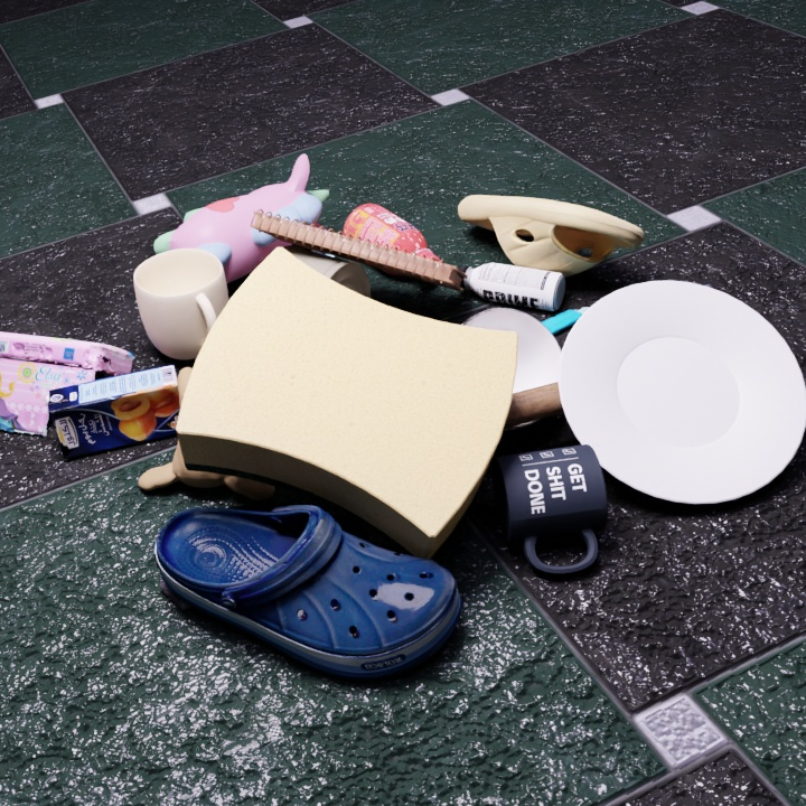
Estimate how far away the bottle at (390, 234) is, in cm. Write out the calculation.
Endpoints: (342, 226), (437, 257)
Physical size ≈ 11.6 cm
Size in pixels = √((437 - 342)² + (257 - 226)²) = 100 px
Focal length ≈ 1030 px
Distance = focal length × physical size / size in pixels = 1030 × 11.6 / 100 = 119.5 cm
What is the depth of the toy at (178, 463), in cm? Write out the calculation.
Endpoints: (138, 486), (274, 486)
Physical size ≈ 12.6 cm
Size in pixels = 274 - 138 = 136 px
Distance = focal length × physical size / size in pixels = 1030 × 12.6 / 136 = 95.4 cm
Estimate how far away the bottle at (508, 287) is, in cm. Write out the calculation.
Endpoints: (463, 278), (565, 293)
Physical size ≈ 11.2 cm
Size in pixels = √((565 - 463)² + (293 - 278)²) = 103 px
Distance = focal length × physical size / size in pixels = 1030 × 11.2 / 103 = 112.0 cm
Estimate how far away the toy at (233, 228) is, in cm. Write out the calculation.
Endpoints: (154, 251), (310, 172)
Physical size ≈ 20.6 cm
Size in pixels = √((310 - 154)² + (251 - 172)²) = 175 px
Distance = focal length × physical size / size in pixels = 1030 × 20.6 / 175 = 121.2 cm
